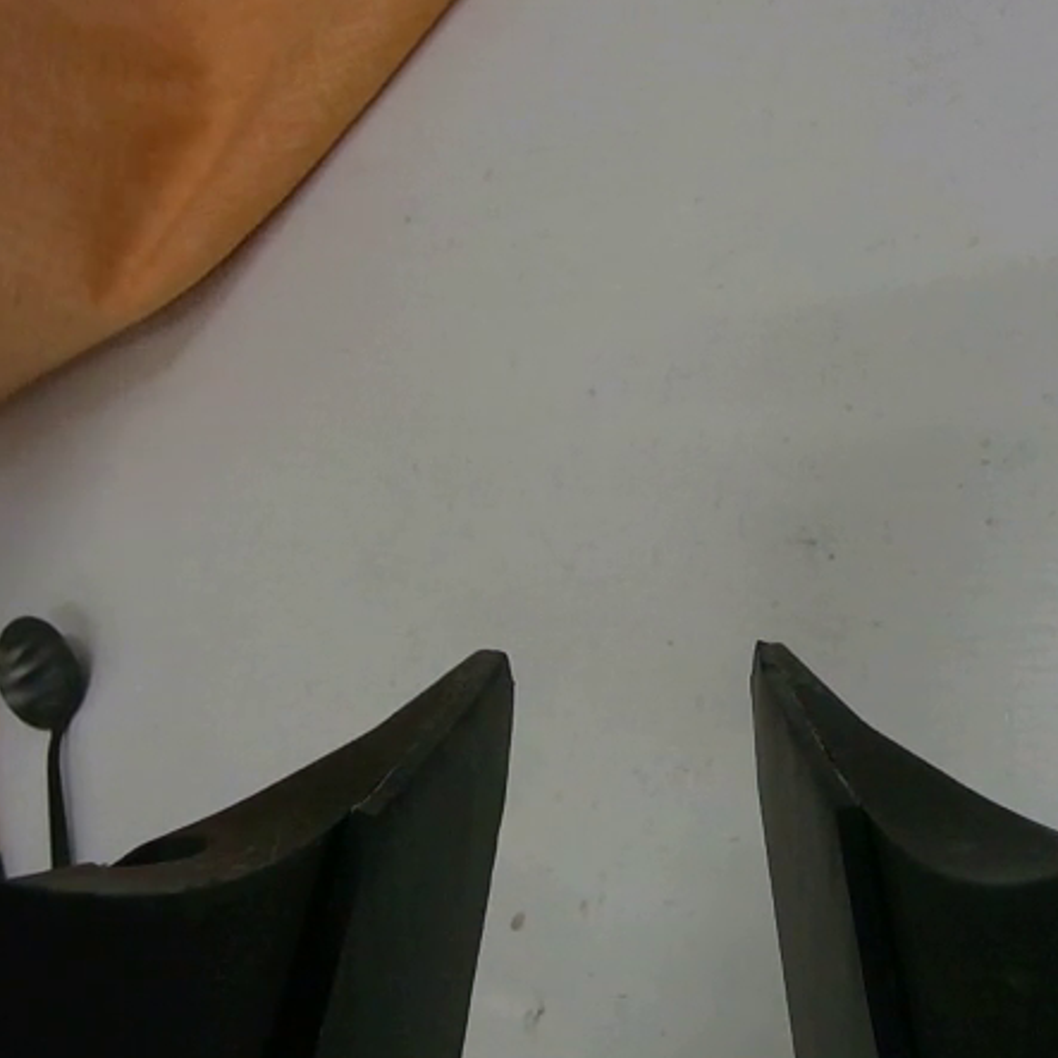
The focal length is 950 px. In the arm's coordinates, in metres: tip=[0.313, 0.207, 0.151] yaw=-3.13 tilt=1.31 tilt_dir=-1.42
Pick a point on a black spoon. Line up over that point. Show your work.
Black spoon: pixel (41, 677)
Spot straight below the gripper: (873, 778)
Offset right in the image ~ -0.365 m
Offset up in the image ~ 0.071 m
Image right, in the arm's axes = (cos(yaw), sin(yaw)) = (cos(-3.13), sin(-3.13)) = (-1.000, -0.012)
Image up, in the arm's axes = (-sin(yaw), cos(yaw)) = (0.012, -1.000)
Move = offset right * image right + offset up * image up = -0.365 * (-1.000, -0.012) + 0.071 * (0.012, -1.000) = (0.366, -0.067) m
Goal = tip + move = (0.313, 0.207) + (0.366, -0.067) = (0.679, 0.140) m
Length of the move = sqrt(0.366**2 + (-0.067)**2) = 0.372 m
Already lined up (within 0.02 m)? 0.372 >= 0.02, so no
